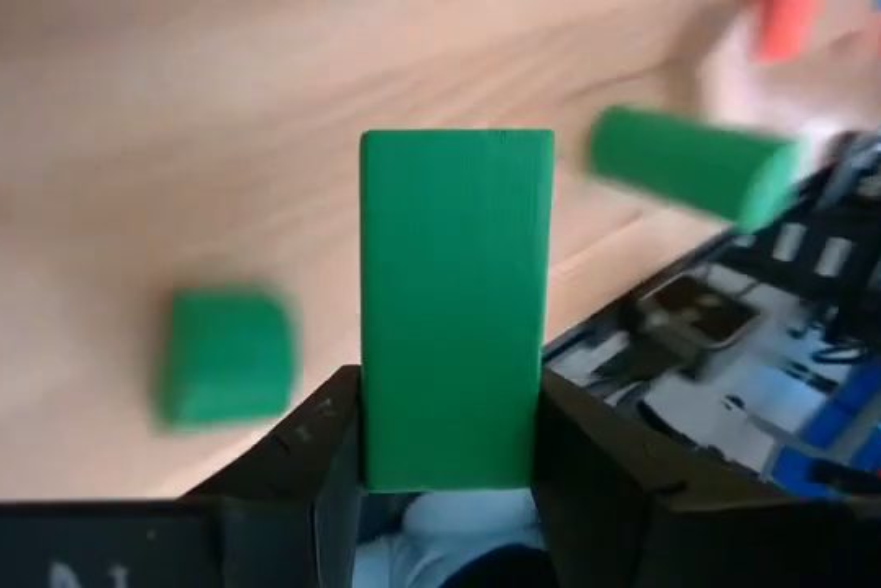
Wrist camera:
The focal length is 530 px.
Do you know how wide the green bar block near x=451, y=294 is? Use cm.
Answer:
2.9 cm
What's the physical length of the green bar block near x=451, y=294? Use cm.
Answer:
5.9 cm
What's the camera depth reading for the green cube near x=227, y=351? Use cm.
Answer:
13.2 cm
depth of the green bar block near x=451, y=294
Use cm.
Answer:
8.5 cm
